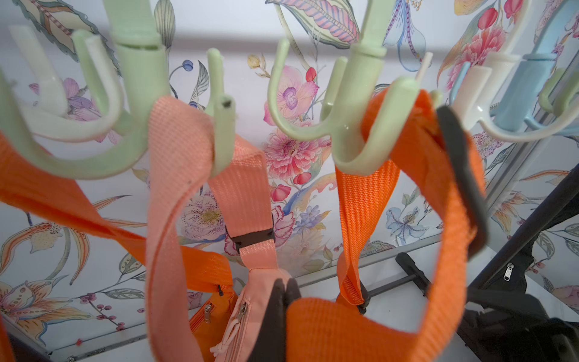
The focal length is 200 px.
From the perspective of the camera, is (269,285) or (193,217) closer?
(269,285)

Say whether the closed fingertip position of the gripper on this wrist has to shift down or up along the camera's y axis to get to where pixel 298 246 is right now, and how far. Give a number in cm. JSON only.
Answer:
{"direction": "down", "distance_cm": 11.1}

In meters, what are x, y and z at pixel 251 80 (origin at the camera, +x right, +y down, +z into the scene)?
(-0.050, -0.126, 0.285)

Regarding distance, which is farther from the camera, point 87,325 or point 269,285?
point 87,325

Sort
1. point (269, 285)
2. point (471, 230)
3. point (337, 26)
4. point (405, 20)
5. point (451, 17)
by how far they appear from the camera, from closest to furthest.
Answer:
point (471, 230) → point (269, 285) → point (337, 26) → point (405, 20) → point (451, 17)

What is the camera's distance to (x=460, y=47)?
375 millimetres

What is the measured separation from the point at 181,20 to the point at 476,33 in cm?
49.5

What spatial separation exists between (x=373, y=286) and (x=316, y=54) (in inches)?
20.33

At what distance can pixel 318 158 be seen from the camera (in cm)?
39.1

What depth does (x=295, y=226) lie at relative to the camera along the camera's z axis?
18.24 inches

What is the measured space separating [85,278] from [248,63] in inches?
16.89

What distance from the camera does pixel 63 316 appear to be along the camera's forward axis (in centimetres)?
36.5

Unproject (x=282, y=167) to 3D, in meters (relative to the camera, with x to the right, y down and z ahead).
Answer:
(-0.009, -0.016, 0.372)

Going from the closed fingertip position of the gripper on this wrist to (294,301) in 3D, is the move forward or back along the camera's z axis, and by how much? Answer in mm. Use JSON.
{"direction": "back", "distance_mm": 19}

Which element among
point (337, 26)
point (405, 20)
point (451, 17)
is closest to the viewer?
point (337, 26)

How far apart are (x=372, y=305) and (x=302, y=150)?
0.391 meters

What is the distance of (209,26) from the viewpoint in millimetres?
242

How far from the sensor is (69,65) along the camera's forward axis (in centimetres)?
21.8

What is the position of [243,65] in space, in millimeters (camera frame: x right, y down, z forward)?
(-58, -140, 273)

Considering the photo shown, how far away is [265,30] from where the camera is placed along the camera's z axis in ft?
0.858

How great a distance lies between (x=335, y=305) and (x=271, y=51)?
0.291 meters

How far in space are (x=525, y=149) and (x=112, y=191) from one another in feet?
3.193

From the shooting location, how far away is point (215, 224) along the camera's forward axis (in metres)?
0.384

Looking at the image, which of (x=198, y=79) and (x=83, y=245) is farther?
(x=83, y=245)

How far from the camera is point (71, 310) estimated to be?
0.365m

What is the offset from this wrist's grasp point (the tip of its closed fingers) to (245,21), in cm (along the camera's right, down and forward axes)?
(-5.1, -23.0, 15.5)

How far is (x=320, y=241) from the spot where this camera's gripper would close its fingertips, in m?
0.443
